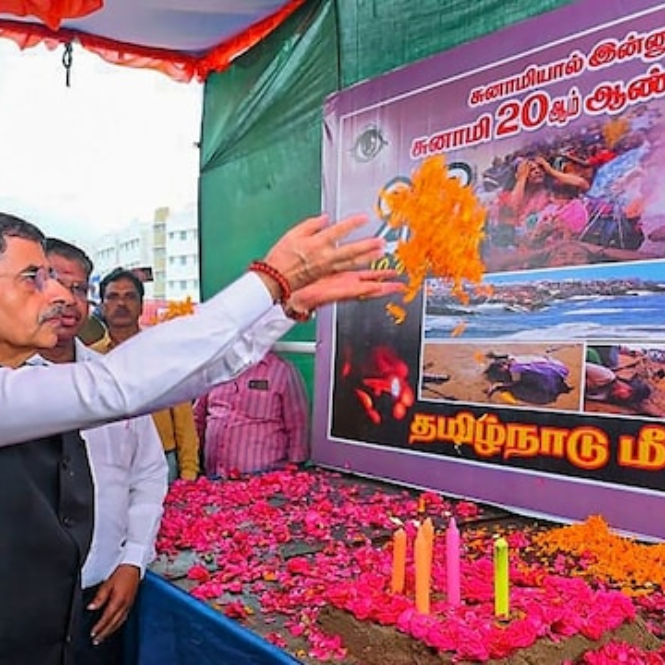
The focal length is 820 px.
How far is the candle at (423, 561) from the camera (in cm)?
172.4
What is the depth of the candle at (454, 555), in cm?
175.3
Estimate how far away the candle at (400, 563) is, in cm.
185.0
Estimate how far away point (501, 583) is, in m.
1.69
